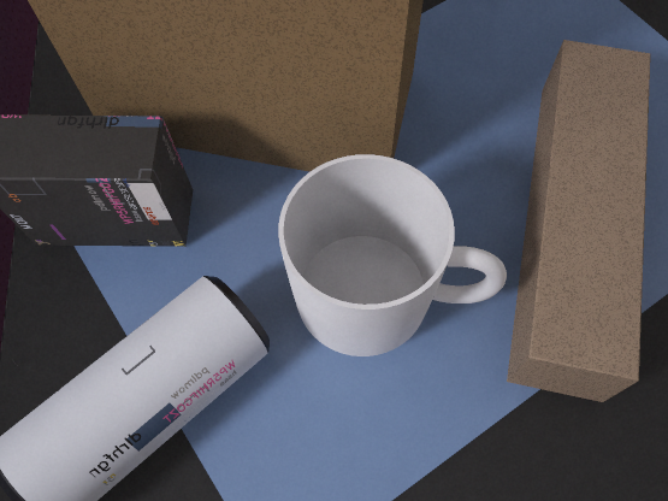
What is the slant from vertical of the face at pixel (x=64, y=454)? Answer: 69°
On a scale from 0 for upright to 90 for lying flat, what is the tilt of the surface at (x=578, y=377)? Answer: 0°
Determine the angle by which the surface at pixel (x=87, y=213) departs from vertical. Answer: 0°
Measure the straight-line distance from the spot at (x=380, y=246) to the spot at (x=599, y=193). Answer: 4.9 inches
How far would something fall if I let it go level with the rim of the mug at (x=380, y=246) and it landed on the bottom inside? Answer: 3.0 inches
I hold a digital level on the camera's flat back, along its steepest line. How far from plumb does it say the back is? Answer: 63°
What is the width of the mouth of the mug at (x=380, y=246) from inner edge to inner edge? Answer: 3.0 inches
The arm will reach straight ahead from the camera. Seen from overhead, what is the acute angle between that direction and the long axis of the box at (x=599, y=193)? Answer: 15°
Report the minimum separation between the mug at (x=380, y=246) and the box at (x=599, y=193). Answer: 0.6 inches
